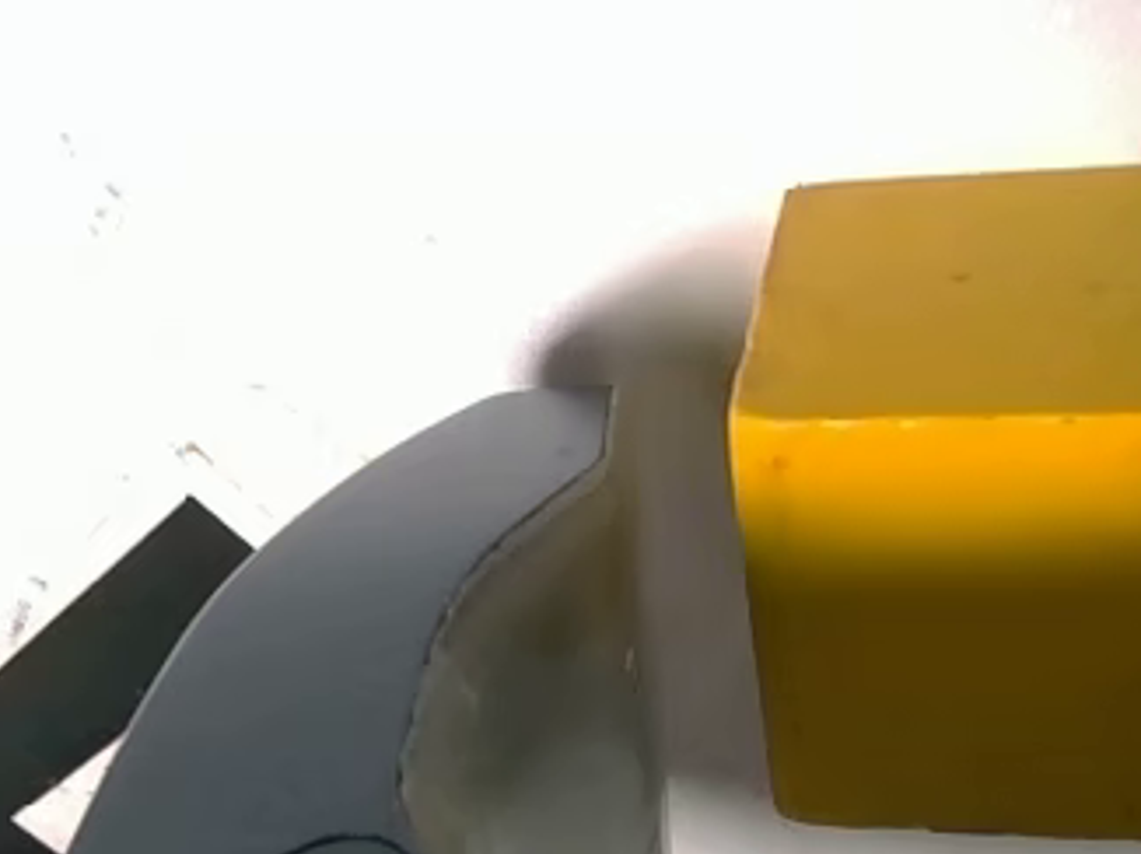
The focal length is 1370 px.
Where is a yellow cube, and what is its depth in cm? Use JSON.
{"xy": [1048, 418], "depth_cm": 8.7}
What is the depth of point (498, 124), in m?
0.126
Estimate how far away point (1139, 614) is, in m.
0.094
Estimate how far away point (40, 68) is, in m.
0.132
